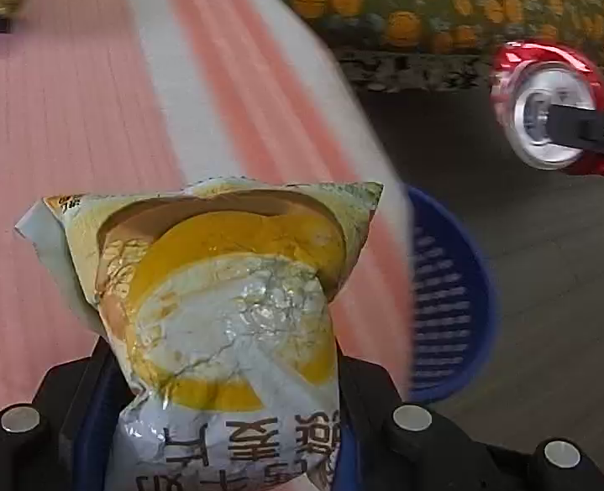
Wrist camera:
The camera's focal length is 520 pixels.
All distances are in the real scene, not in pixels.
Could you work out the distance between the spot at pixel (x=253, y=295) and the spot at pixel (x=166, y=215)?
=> approx. 1.0 inches
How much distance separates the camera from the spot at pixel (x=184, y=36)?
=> approx. 10.1 inches
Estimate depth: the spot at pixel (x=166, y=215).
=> approx. 3.9 inches
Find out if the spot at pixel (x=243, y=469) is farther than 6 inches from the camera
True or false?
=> false
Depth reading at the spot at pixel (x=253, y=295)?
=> approx. 3.5 inches
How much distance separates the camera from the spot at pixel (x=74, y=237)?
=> approx. 4.0 inches
